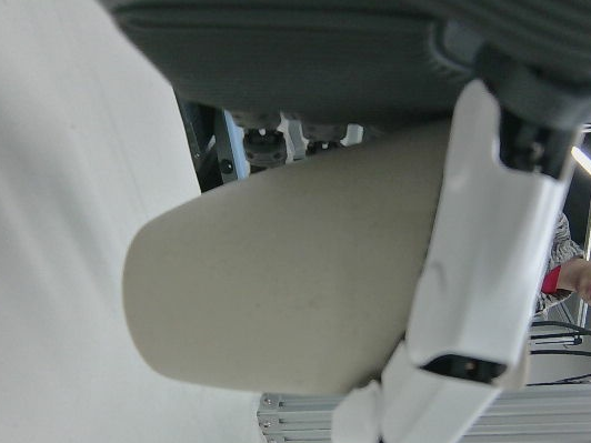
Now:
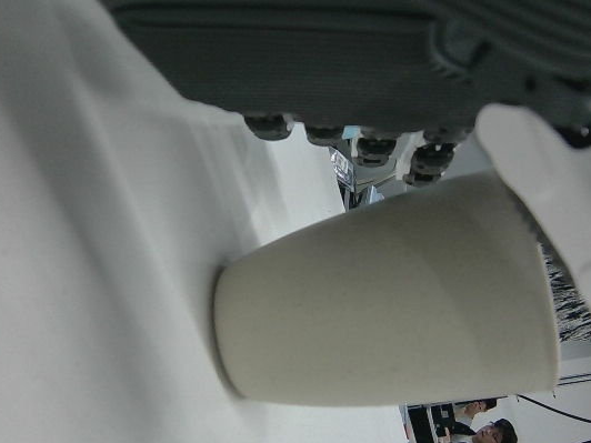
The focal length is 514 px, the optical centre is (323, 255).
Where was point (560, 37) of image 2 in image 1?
on the gripper
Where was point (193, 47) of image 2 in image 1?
on the gripper
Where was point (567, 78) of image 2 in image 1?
on the gripper
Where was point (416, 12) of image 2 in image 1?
on the gripper
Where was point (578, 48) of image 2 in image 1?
on the gripper
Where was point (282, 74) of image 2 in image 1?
on the gripper
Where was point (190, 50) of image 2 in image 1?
on the gripper
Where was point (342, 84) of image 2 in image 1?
on the gripper
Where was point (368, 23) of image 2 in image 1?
on the gripper
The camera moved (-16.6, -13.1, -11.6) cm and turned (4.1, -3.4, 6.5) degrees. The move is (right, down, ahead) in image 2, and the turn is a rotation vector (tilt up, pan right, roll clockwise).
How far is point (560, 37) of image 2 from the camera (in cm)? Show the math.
In image 1: it moves with the camera, so can't triangulate
Depth by eye ≈ 6.6 cm
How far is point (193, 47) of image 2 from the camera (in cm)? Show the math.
In image 1: it moves with the camera, so can't triangulate
Depth by eye ≈ 8.8 cm
